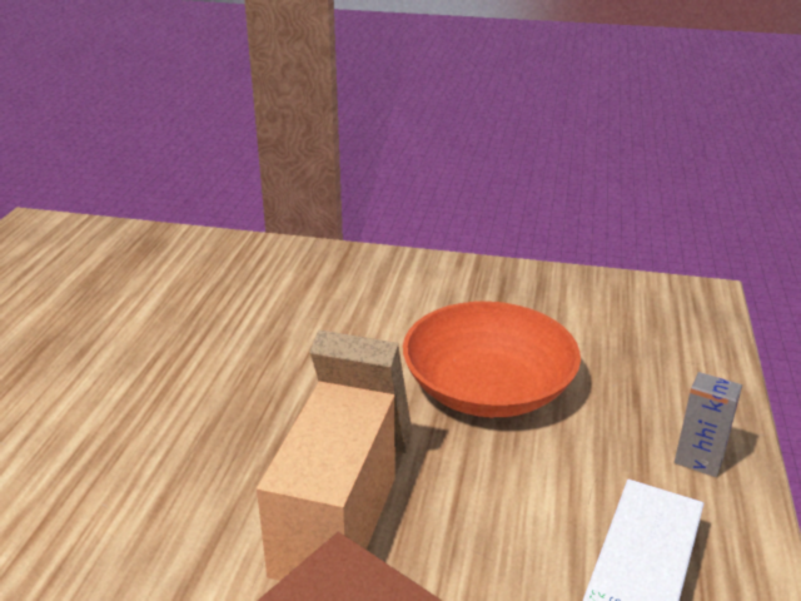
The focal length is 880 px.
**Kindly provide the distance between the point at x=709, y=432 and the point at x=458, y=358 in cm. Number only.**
16.1

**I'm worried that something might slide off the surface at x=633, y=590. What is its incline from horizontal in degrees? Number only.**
0

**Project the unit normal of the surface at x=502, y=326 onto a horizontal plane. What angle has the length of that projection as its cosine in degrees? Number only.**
36

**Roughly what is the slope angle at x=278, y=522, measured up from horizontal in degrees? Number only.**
90

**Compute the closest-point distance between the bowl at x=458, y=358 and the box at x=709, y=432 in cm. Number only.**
6.4

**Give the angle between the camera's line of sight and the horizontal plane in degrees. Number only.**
32

